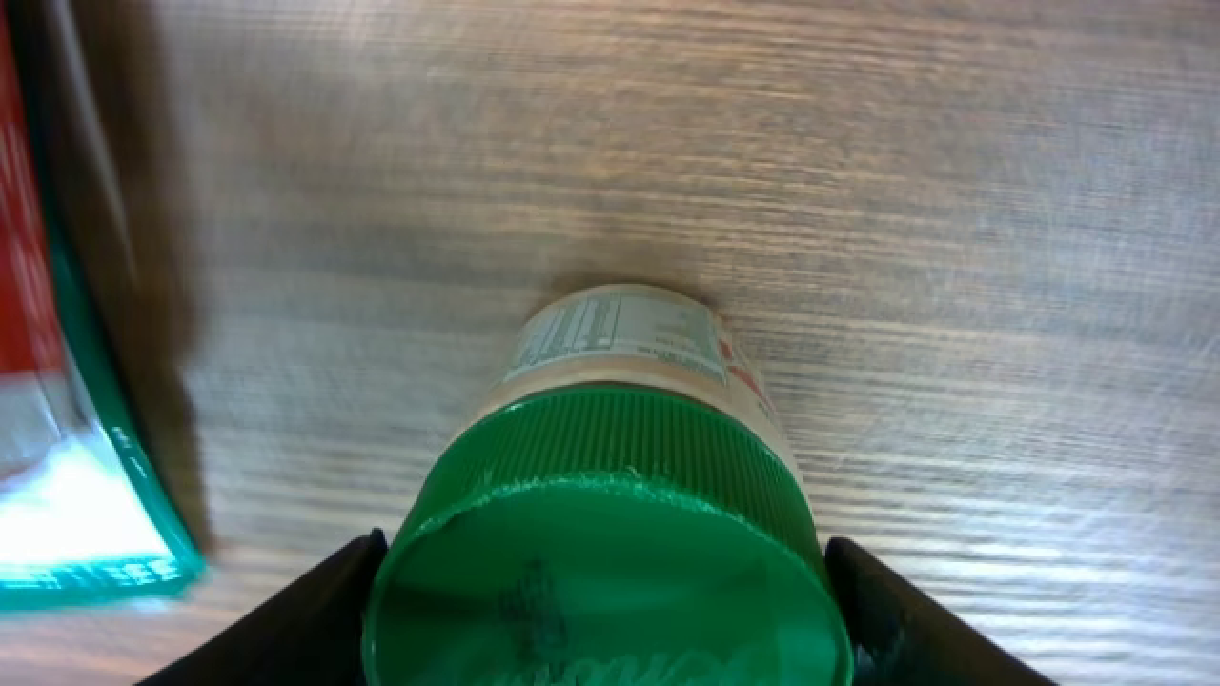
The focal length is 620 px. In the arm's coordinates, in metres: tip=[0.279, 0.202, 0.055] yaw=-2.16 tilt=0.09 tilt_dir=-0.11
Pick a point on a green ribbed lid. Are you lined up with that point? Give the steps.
Green ribbed lid: at (601, 553)
Spot straight below the gripper: (602, 568)
Offset right in the picture ≈ 0.001 m
Offset up in the picture ≈ 0.017 m
Picture right, in the arm's axes = (cos(yaw), sin(yaw)) = (cos(-2.16), sin(-2.16)) = (-0.556, -0.831)
Picture up, in the arm's axes = (-sin(yaw), cos(yaw)) = (0.831, -0.556)
Move = offset right · picture right + offset up · picture up = 0.001 · (-0.556, -0.831) + 0.017 · (0.831, -0.556) = (0.014, -0.010) m
Target = tip + move = (0.279, 0.202) + (0.014, -0.010) = (0.293, 0.192) m
Distance to move = √(0.014² + (-0.010)²) = 0.017 m
Lined up (within 0.02 m)? 0.017 < 0.02, so yes
